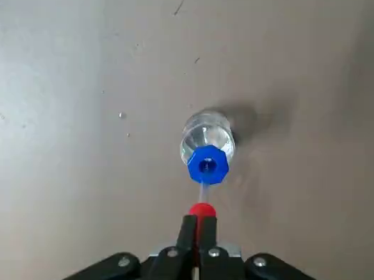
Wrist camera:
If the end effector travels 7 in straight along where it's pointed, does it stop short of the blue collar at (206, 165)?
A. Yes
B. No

B

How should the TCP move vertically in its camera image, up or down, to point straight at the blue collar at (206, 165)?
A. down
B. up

B

